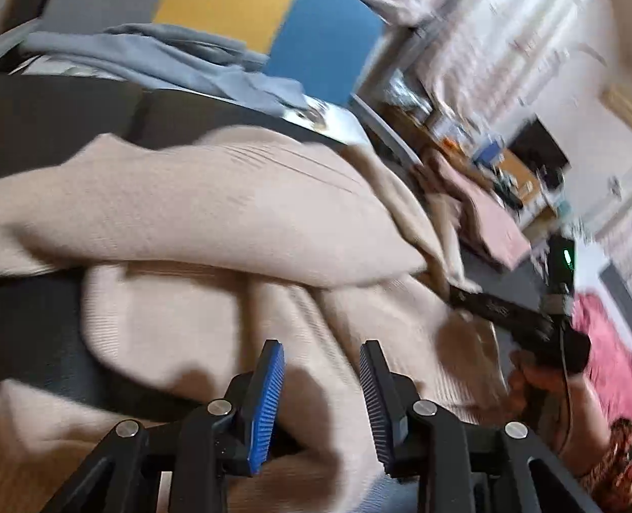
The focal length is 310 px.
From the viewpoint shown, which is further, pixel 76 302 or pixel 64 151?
pixel 64 151

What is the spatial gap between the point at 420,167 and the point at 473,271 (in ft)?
0.931

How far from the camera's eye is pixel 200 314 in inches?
6.41

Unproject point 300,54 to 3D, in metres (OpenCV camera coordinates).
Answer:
(-0.056, -0.682, 0.885)

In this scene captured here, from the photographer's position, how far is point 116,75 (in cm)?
50.8

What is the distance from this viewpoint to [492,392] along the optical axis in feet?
0.719

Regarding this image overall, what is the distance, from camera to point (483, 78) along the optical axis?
1.359 metres

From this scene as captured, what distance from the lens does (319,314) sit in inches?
7.17

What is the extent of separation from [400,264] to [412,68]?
141.8 cm

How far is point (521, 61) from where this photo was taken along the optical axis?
1237mm

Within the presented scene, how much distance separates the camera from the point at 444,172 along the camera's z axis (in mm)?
580

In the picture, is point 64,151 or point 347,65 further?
point 347,65

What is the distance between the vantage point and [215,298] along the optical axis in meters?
0.171

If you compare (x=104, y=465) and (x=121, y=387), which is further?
(x=121, y=387)

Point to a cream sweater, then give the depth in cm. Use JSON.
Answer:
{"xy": [227, 226], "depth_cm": 15.3}

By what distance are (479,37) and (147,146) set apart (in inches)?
63.78

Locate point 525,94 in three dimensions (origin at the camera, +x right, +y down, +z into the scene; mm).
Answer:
(1334, -1059, 1458)

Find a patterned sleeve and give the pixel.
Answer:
[630, 463]

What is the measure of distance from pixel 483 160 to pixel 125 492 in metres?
2.301
